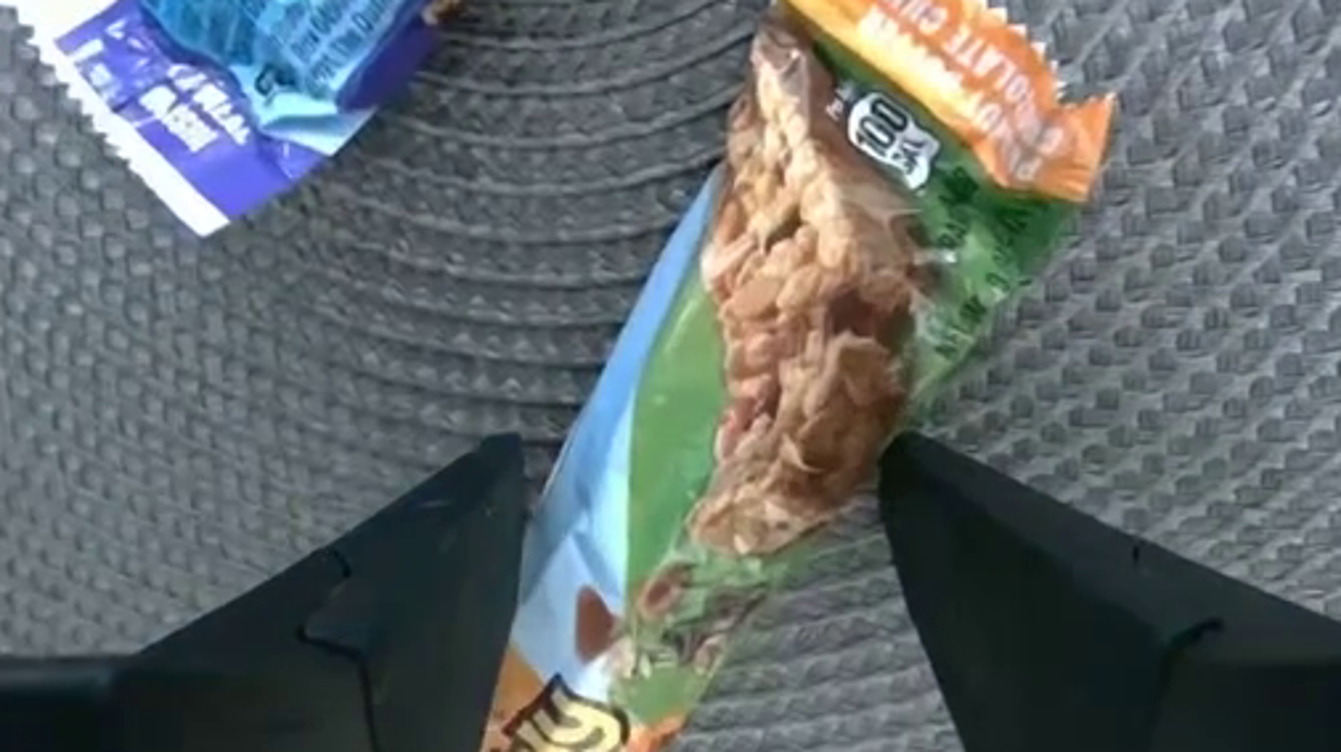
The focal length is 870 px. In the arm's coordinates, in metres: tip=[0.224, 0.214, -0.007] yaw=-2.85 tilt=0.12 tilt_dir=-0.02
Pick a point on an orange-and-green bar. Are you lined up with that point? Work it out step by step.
Orange-and-green bar: pixel (796, 350)
Where the gripper would land: (730, 484)
Error right in the picture ≈ 0.007 m
Error up in the picture ≈ 0.022 m
Picture right, in the arm's axes = (cos(yaw), sin(yaw)) = (cos(-2.85), sin(-2.85)) = (-0.958, -0.287)
Picture up, in the arm's axes = (-sin(yaw), cos(yaw)) = (0.287, -0.958)
Move = error right × picture right + error up × picture up = 0.007 × (-0.958, -0.287) + 0.022 × (0.287, -0.958) = (0.000, -0.023) m
Goal = tip + move = (0.224, 0.214) + (0.000, -0.023) = (0.224, 0.191) m
Length of the move = √(0.000² + (-0.023)²) = 0.023 m
Lined up (within 0.02 m)? 0.023 ≥ 0.02, so no
